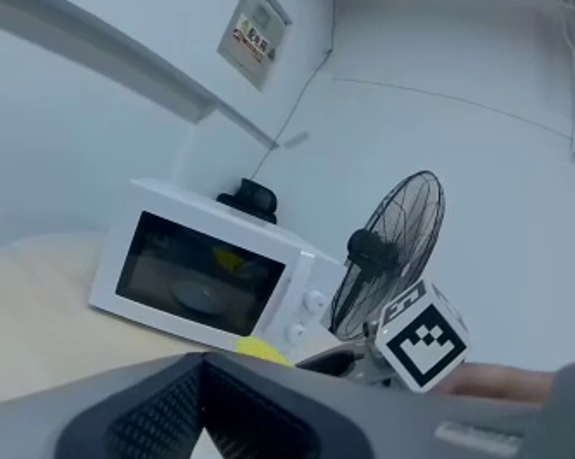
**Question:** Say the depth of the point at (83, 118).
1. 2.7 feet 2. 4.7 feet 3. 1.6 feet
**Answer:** 1

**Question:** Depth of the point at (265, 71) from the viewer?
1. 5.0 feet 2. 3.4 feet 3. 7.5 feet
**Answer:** 1

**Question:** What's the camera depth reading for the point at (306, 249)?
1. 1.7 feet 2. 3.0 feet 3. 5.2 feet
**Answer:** 1

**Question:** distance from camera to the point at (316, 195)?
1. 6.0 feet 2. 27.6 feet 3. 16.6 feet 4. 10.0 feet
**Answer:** 1

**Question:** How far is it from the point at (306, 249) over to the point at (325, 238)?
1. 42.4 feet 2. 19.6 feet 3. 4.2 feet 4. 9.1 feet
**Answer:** 3

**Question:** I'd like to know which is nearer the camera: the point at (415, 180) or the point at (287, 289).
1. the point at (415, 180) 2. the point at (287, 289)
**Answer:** 2

